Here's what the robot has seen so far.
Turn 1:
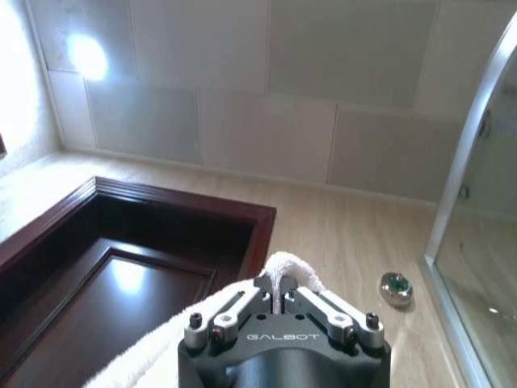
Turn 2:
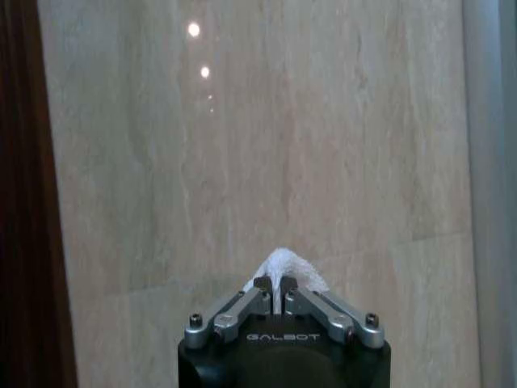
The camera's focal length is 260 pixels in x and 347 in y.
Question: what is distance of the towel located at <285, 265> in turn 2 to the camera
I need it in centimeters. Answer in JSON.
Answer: {"result_cm": 21.6}

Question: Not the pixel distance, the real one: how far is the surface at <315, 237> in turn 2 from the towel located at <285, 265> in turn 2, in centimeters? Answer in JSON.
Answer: {"result_cm": 14.4}

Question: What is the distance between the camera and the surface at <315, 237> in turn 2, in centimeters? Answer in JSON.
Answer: {"result_cm": 34.9}

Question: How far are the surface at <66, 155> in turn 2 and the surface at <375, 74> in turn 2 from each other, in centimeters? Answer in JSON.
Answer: {"result_cm": 40.6}

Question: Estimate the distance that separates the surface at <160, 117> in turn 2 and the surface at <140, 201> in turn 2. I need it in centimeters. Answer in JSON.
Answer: {"result_cm": 8.2}

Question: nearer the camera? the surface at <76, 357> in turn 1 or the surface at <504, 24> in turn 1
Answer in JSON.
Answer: {"result": "surface at <76, 357> in turn 1"}

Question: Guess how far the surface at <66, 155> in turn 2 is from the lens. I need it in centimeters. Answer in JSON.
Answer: {"result_cm": 31.6}

